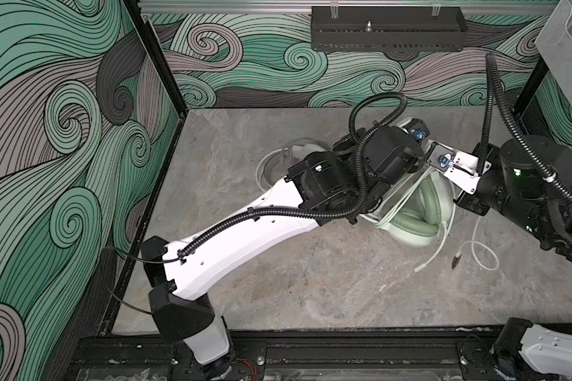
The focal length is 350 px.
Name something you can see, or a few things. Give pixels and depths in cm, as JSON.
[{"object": "black base mounting rail", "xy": [263, 358], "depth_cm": 74.5}]
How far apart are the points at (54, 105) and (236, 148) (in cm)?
49.6
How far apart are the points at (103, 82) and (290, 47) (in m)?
0.51
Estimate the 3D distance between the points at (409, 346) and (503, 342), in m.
0.21
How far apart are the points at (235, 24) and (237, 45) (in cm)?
7.9
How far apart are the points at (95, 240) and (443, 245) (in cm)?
78.9
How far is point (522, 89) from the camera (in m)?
1.23
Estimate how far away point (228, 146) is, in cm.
115.0
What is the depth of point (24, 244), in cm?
64.6
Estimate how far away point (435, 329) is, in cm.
82.0
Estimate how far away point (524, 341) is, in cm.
63.4
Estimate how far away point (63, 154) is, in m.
0.74
